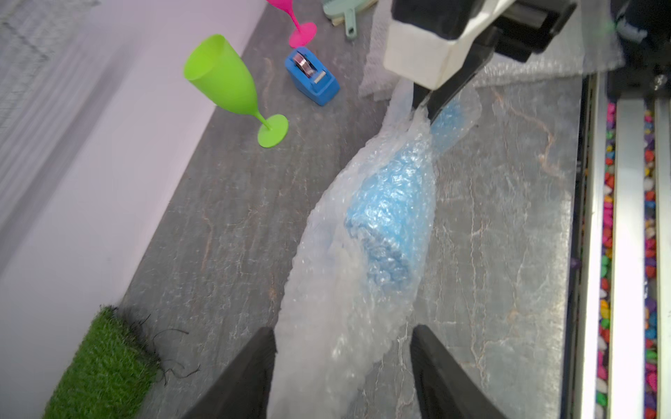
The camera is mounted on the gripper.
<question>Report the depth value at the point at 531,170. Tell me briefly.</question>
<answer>The point at 531,170 lies at roughly 0.281 meters from the camera.</answer>
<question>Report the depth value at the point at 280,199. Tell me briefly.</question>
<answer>The point at 280,199 lies at roughly 0.417 meters from the camera.</answer>
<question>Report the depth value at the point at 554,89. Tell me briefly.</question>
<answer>The point at 554,89 lies at roughly 0.301 meters from the camera.</answer>
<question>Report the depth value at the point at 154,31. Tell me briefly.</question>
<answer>The point at 154,31 lies at roughly 0.505 meters from the camera.</answer>
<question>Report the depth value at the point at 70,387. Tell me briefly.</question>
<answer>The point at 70,387 lies at roughly 0.402 meters from the camera.</answer>
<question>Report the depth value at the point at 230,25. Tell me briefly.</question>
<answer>The point at 230,25 lies at roughly 0.637 meters from the camera.</answer>
